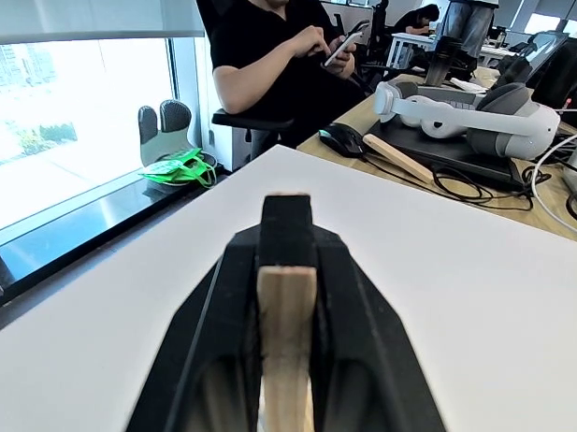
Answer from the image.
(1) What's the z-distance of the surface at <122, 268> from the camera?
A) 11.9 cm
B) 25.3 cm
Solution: B
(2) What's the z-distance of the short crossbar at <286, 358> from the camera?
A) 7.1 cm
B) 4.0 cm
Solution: A
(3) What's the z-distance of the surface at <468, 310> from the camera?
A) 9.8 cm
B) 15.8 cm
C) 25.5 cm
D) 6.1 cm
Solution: C
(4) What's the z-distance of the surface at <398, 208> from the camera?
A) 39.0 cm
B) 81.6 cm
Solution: A
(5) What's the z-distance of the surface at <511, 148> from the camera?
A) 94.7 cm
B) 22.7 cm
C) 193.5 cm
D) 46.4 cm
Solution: D
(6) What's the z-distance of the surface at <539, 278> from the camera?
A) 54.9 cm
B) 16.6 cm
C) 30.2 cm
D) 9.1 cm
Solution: C
